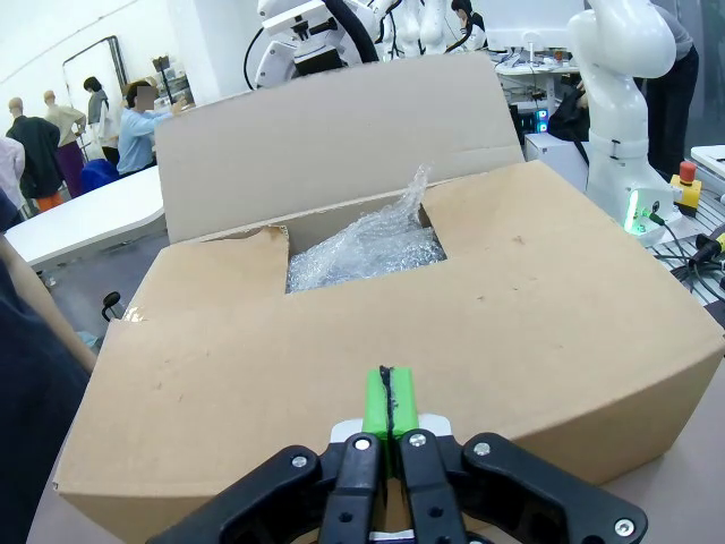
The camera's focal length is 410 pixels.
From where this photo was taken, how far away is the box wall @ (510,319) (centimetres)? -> Estimated at 18.7cm.
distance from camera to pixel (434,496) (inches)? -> Somewhere near 3.1in.
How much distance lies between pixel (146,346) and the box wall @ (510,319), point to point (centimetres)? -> Close to 20.8cm.
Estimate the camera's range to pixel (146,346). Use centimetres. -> Around 22.7cm.
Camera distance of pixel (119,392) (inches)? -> Roughly 7.7in.
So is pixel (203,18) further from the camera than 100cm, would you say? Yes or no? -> Yes
